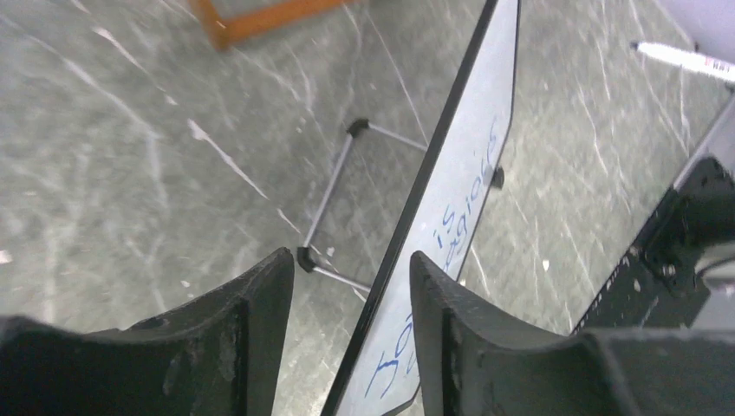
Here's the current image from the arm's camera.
Q1. At what distance from the camera does the point at (666, 305) appear?
1. 82 cm
2. 275 cm
3. 45 cm
4. 151 cm
A1. 3. 45 cm

Q2. At what distance from the camera does the point at (207, 315) appear?
1. 8 cm
2. 13 cm
3. 35 cm
4. 21 cm
A2. 1. 8 cm

Q3. At what distance from the camera does the point at (168, 225) appear?
1. 50 cm
2. 79 cm
3. 32 cm
A3. 3. 32 cm

